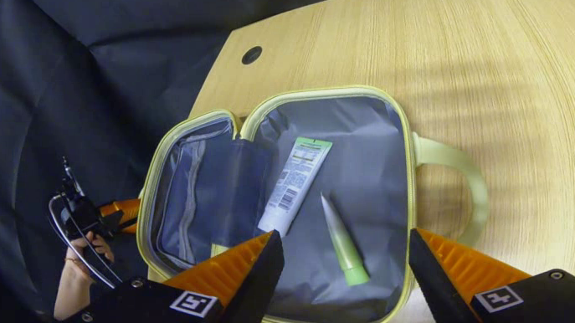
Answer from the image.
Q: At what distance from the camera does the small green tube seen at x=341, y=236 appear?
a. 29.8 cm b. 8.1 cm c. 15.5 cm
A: a
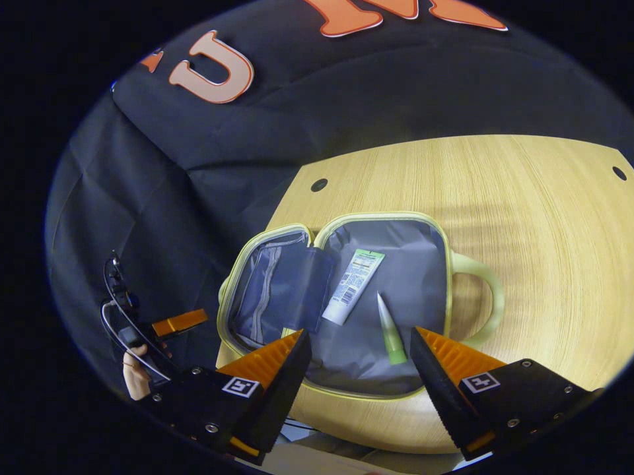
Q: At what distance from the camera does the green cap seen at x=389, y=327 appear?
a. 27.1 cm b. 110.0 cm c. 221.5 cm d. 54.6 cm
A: a
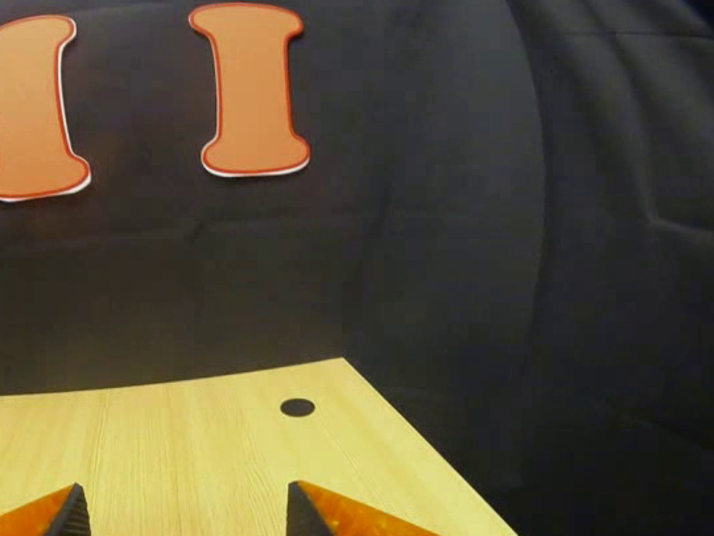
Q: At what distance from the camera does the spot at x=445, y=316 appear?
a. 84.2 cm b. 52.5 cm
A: a
